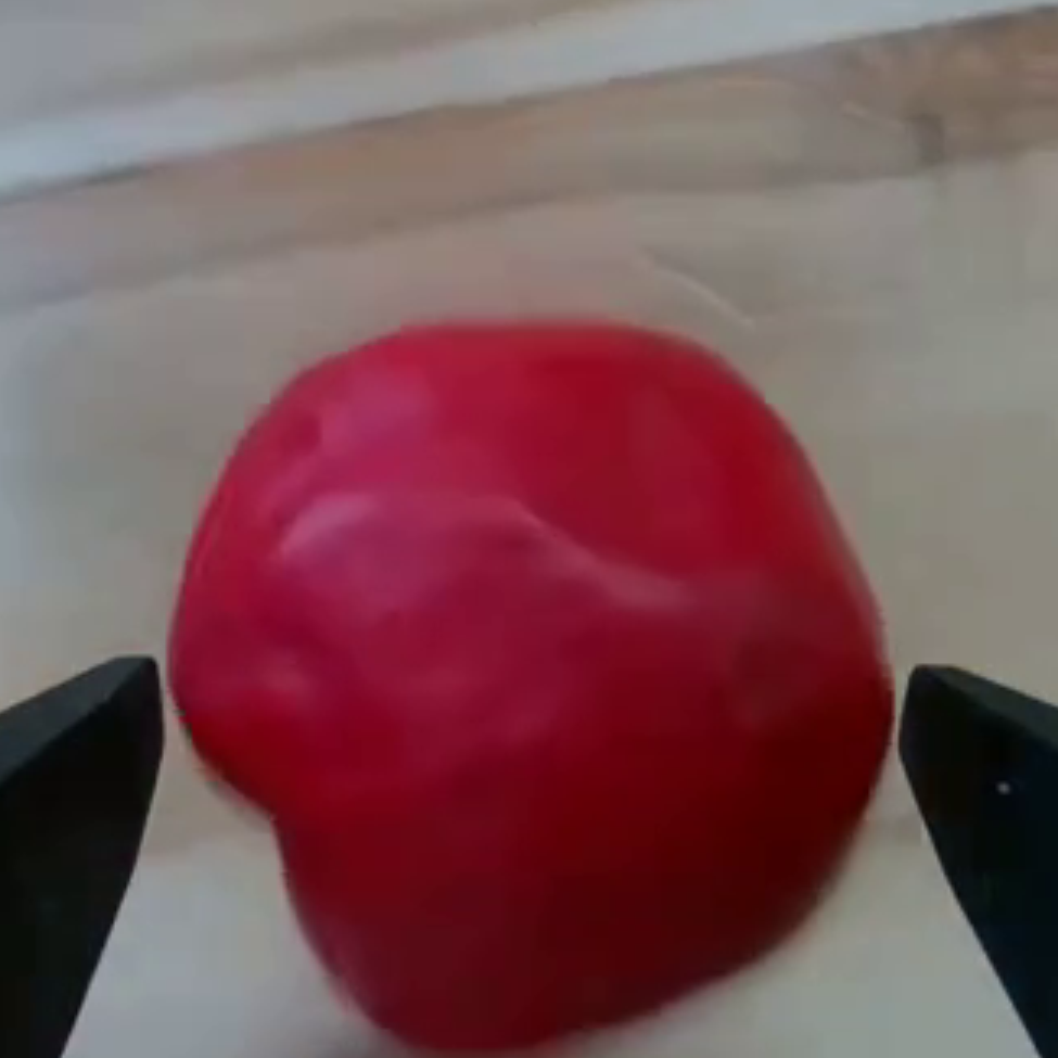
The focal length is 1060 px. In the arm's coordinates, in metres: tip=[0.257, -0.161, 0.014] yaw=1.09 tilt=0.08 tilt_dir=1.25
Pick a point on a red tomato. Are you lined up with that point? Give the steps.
Red tomato: at (535, 688)
Going straight down, the gripper lands at: (556, 714)
Gap right in the image ≈ -0.006 m
Gap up in the image ≈ 0.016 m
Image right, in the arm's axes = (cos(yaw), sin(yaw)) = (cos(1.09), sin(1.09)) = (0.462, 0.887)
Image up, in the arm's axes = (-sin(yaw), cos(yaw)) = (-0.887, 0.462)
Move = gap right × image right + gap up × image up = -0.006 × (0.462, 0.887) + 0.016 × (-0.887, 0.462) = (-0.017, 0.002) m
Goal = tip + move = (0.257, -0.161) + (-0.017, 0.002) = (0.240, -0.159) m
Distance to move = √((-0.017)² + 0.002²) = 0.017 m
Lined up (within 0.02 m)? 0.017 < 0.02, so yes
